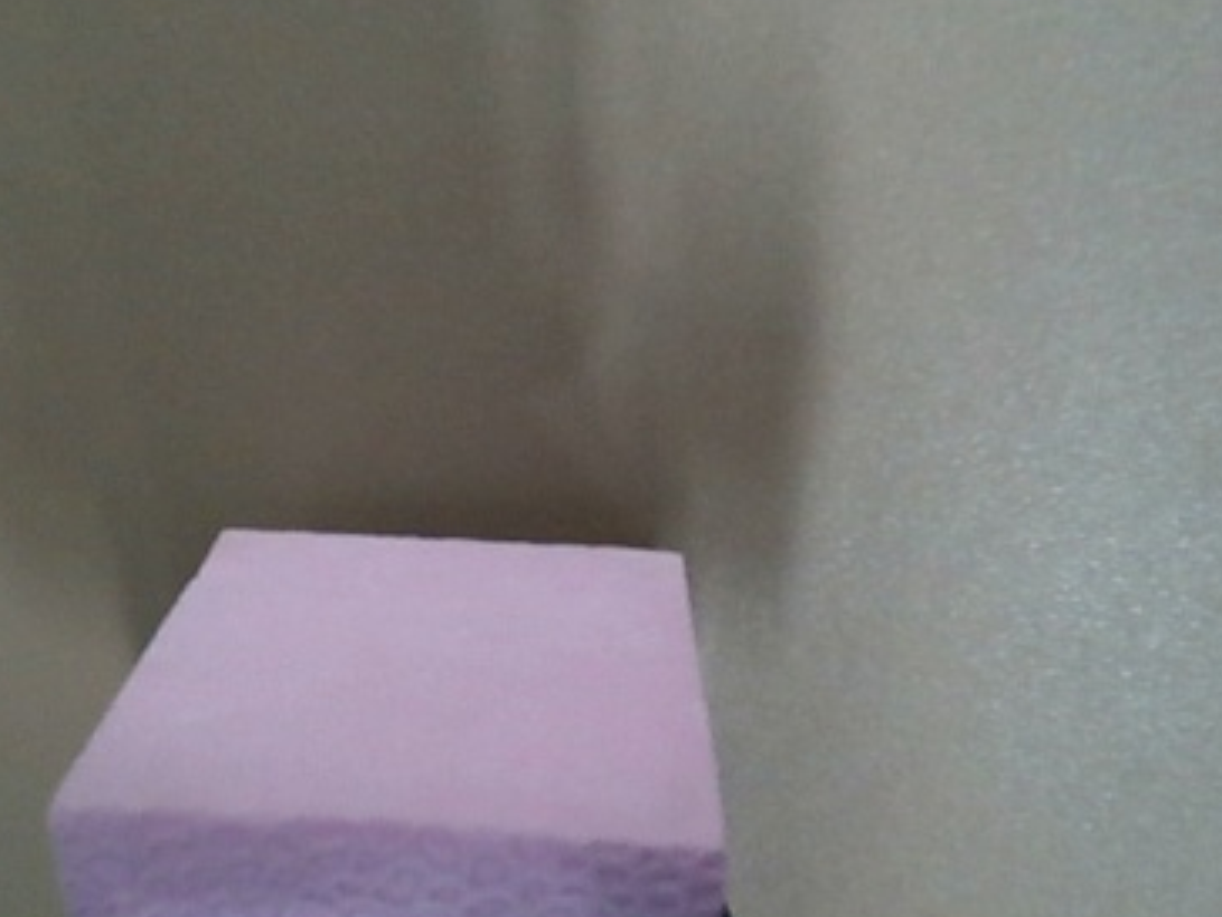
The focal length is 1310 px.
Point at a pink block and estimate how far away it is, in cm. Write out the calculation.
Location: (394, 824)
Edges: (62, 883), (720, 883)
Apparent size = 720 - 62 = 658 px
Real size: about 5.7 cm
Depth = focal length * real size / apparent size = 1310 * 5.7 / 658 = 11.3 cm
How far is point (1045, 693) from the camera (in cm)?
17.2
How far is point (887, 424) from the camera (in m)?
0.167
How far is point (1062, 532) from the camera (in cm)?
16.6
